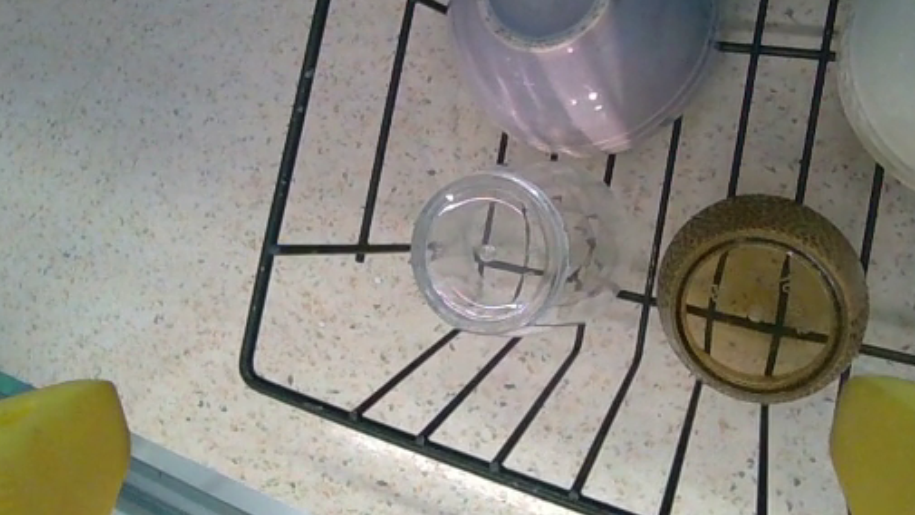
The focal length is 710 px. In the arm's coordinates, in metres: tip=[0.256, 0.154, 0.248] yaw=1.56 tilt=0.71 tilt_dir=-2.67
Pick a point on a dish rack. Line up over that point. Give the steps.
Dish rack: at (294, 144)
Going straight down, the gripper lands at: (672, 308)
Offset right in the picture ≈ -0.118 m
Offset up in the picture ≈ 0.064 m
Picture right, in the arm's axes = (cos(yaw), sin(yaw)) = (cos(1.56), sin(1.56)) = (0.011, 1.000)
Picture up, in the arm's axes = (-sin(yaw), cos(yaw)) = (-1.000, 0.011)
Move = offset right × picture right + offset up × picture up = -0.118 × (0.011, 1.000) + 0.064 × (-1.000, 0.011) = (-0.065, -0.117) m
Target = tip + move = (0.256, 0.154) + (-0.065, -0.117) = (0.191, 0.037) m
Distance to move = √((-0.065)² + (-0.117)²) = 0.134 m
Lined up before moving (within 0.02 m)? 0.134 ≥ 0.02, so no
